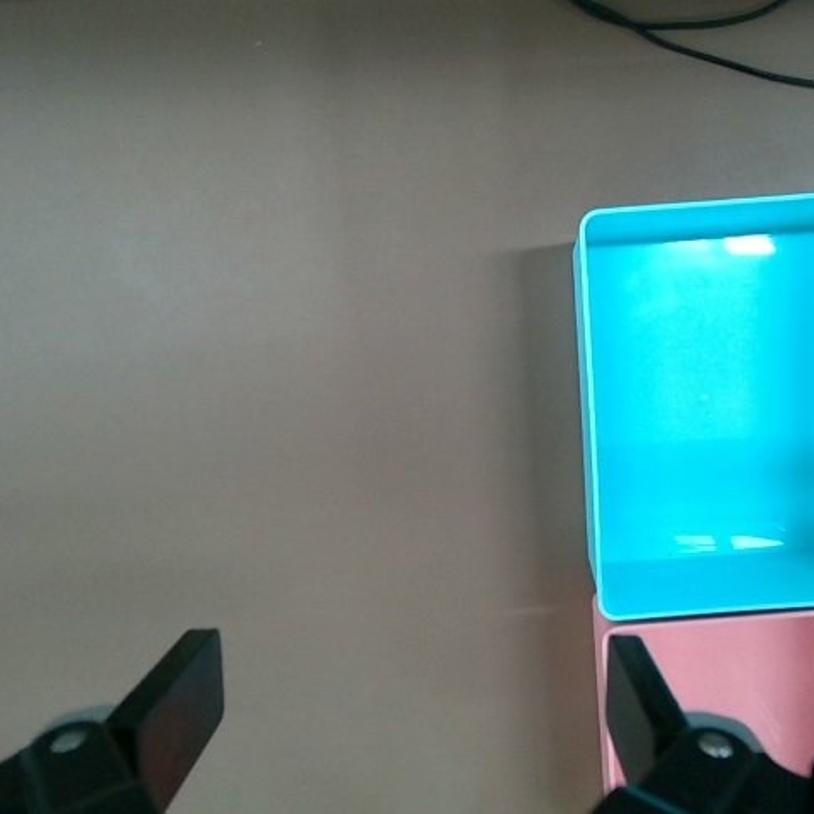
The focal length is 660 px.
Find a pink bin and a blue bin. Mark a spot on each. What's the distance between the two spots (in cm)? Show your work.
Pink bin: at (811, 679), depth ~ 61.3 cm
Blue bin: at (740, 323), depth ~ 58.6 cm
Offset in the image plane ~ 34.1 cm
Depth offset = 61.3 - 58.6 = 2.7 cm
Total distance = sqrt(offset in the image plane**2 + depth offset**2) = sqrt(34.1**2 + 2.7**2) = 34.2 cm
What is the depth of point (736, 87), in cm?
56.2
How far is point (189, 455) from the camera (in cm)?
60.4
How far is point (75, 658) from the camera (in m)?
0.626
